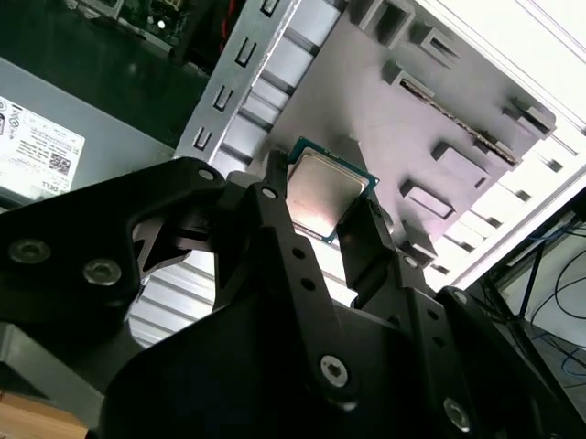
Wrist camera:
Tell me the distance from the viewpoint to the cpu at (328, 182). 14.6 centimetres.
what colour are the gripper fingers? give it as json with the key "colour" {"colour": "black"}
Of the point at (569, 342) and the point at (341, 375), is the latter farther from the camera? No.
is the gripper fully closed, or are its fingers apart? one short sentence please the gripper's fingers are apart, so it's not fully closed.
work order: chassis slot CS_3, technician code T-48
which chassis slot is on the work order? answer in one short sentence the chassis slot is CS_3.
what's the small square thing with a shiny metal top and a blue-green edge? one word cpu
Which is nearer to us in this shot, the point at (368, 261) or the point at (350, 96)? The point at (368, 261).
Straight-line distance, the cpu at (328, 182) to the point at (341, 375)? 9.3 centimetres.
